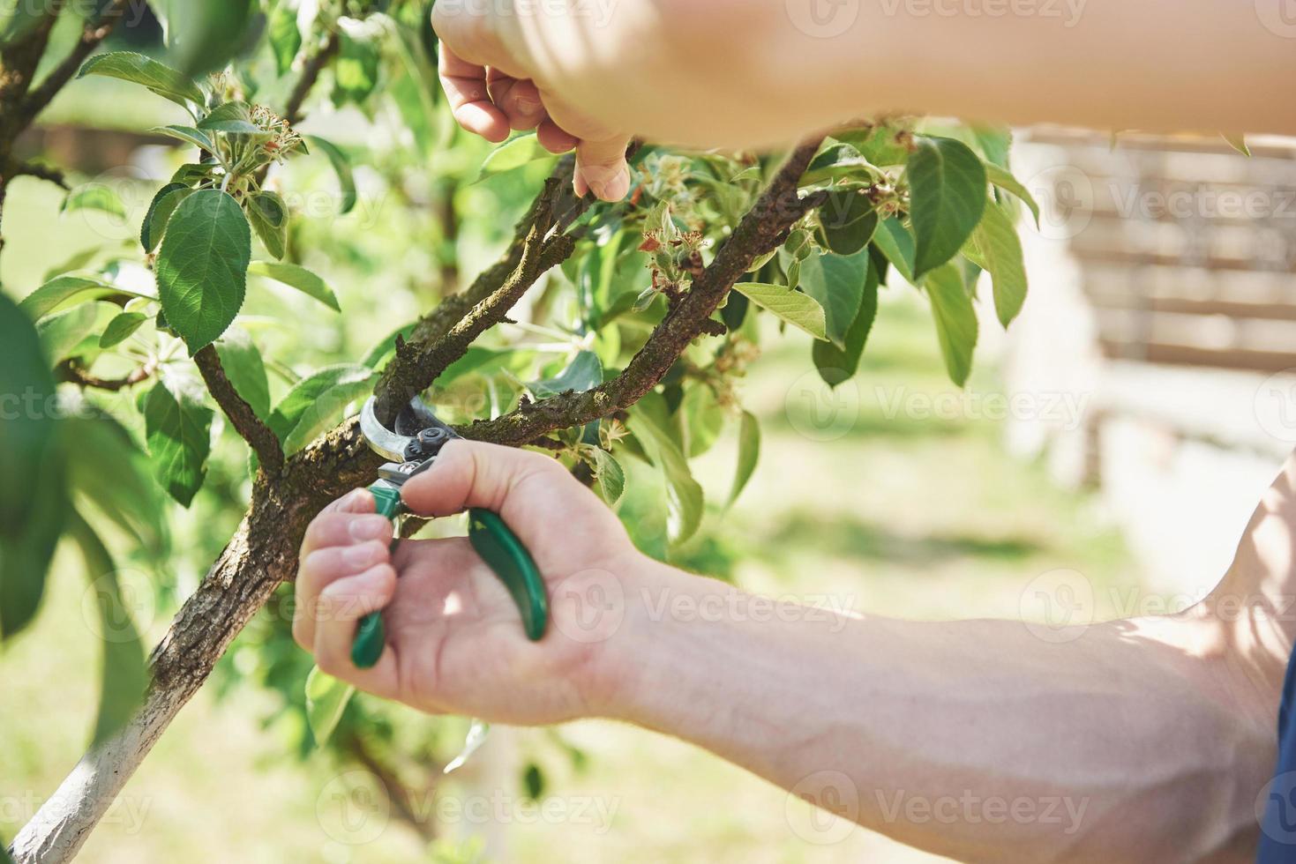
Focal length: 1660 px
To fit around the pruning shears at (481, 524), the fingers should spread 6cm.
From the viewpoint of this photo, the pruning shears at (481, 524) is 55cm away.
